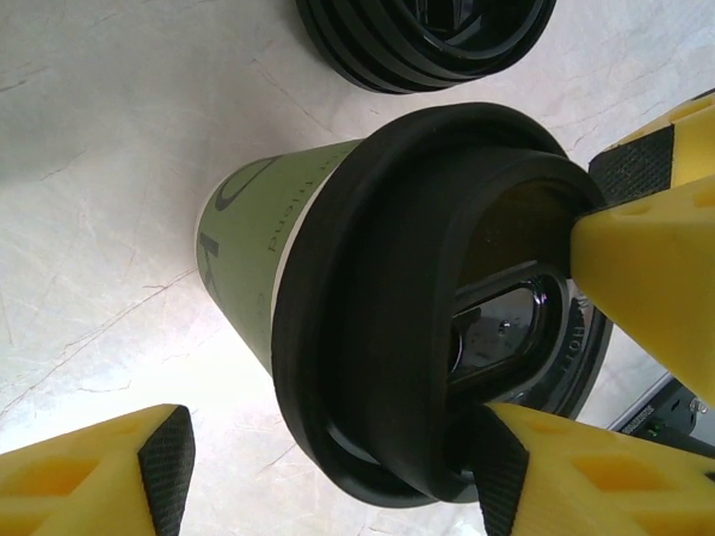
Pretend the robot grabs the black lid @ (393, 322) and brings it to the takeout coffee @ (251, 256). Does the gripper carry it left or right in the frame?
=> left
The takeout coffee @ (251, 256) is fixed in place. Closer to the camera or farther from it: which way does the black lid @ (393, 322) have to go to reach it?
=> farther
